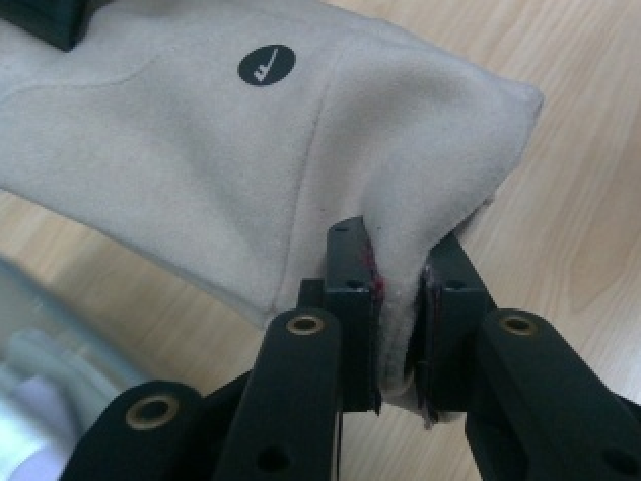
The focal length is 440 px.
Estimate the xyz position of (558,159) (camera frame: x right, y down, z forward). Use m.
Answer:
(0.140, -0.048, 0.250)

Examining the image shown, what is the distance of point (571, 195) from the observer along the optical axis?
0.238 m

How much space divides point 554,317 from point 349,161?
0.159m

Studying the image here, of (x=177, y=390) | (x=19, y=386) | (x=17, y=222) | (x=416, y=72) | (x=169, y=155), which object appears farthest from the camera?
(x=17, y=222)

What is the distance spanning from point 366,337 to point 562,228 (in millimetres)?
198

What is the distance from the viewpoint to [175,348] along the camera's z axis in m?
0.282

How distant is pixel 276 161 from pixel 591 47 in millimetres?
268

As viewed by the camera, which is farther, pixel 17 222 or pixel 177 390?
pixel 17 222

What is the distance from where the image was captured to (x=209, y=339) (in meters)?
0.276

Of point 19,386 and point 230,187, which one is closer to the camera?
point 230,187

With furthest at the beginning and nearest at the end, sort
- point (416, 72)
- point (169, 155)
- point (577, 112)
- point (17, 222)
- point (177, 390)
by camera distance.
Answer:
point (17, 222) → point (577, 112) → point (169, 155) → point (416, 72) → point (177, 390)

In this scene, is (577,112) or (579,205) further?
(577,112)

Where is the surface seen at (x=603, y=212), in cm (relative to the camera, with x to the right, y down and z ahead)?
(15.3, -1.5, 22.8)

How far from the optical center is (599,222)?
0.226 m

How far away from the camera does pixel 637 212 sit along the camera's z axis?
0.222 meters

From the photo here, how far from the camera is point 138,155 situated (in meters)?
0.143

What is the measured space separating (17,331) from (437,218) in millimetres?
294

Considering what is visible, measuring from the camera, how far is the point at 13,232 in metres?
0.392

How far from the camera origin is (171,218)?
0.439 feet

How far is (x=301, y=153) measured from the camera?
0.115m

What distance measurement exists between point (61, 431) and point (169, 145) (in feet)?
0.514

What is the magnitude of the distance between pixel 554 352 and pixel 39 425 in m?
0.222

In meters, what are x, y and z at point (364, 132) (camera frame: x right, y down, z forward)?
(0.011, -0.028, 0.114)
